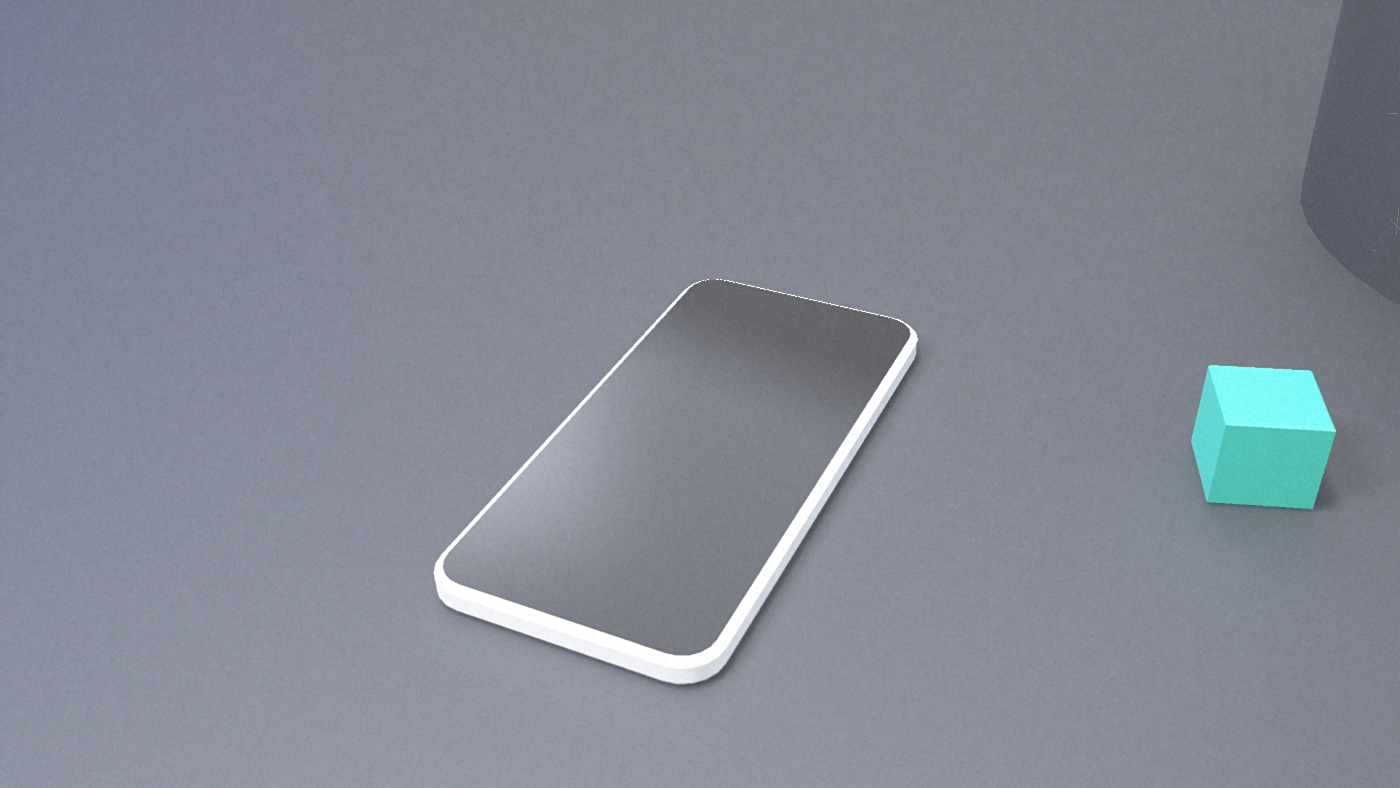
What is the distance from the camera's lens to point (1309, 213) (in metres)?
0.494

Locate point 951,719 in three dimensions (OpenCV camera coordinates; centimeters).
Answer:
(5.5, 7.2, 31.4)

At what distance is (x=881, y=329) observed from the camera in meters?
0.429

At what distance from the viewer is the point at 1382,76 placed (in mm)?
437

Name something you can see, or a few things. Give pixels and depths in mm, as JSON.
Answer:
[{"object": "cube", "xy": [1262, 437], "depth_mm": 358}]

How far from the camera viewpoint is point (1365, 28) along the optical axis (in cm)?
44.5

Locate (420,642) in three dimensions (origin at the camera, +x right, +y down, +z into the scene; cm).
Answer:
(-6.6, 5.9, 33.5)

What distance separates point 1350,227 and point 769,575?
251 mm

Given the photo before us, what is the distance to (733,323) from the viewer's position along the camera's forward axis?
0.433m

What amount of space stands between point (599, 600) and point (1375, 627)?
0.183 meters

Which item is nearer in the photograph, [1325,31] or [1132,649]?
[1132,649]

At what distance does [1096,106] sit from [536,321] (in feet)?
0.871

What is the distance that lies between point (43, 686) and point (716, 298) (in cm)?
21.8

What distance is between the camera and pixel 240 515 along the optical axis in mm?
375

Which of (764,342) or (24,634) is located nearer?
(24,634)

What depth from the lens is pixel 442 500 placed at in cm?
37.8

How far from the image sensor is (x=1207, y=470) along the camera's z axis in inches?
14.70

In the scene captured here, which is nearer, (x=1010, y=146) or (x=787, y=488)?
(x=787, y=488)
